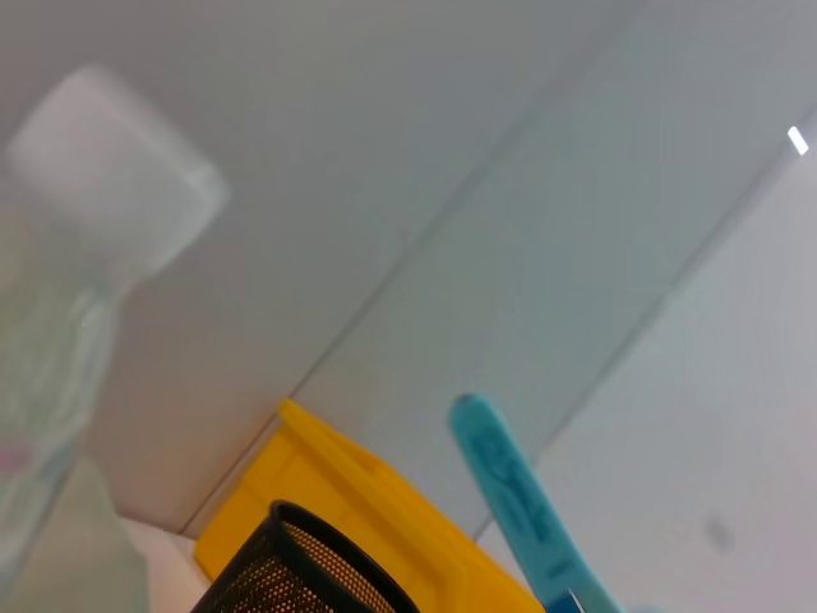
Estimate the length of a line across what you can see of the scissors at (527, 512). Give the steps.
Physical size ≈ 1.7 cm
Endpoints: (501, 529), (548, 500)
Size in pixels = √((548 - 501)² + (529 - 500)²) = 55 px
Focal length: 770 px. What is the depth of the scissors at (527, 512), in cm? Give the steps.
Depth = focal length · physical size / size in pixels = 770 · 1.7 / 55 = 23.8 cm
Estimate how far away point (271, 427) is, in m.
0.565
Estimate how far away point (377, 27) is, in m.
0.459
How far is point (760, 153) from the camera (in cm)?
86.1
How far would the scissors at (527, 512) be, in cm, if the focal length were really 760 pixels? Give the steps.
Depth = focal length · physical size / size in pixels = 760 · 1.7 / 55 = 23.5 cm
